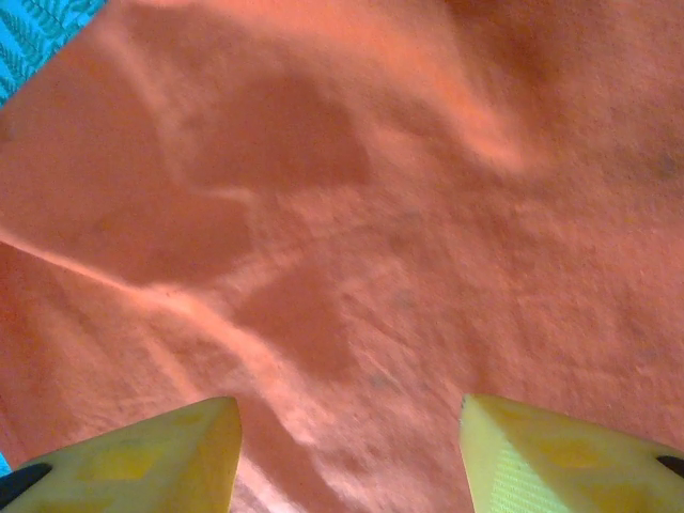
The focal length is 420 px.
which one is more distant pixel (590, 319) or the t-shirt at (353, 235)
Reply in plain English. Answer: Of pixel (590, 319) and the t-shirt at (353, 235), the camera is farther from the t-shirt at (353, 235).
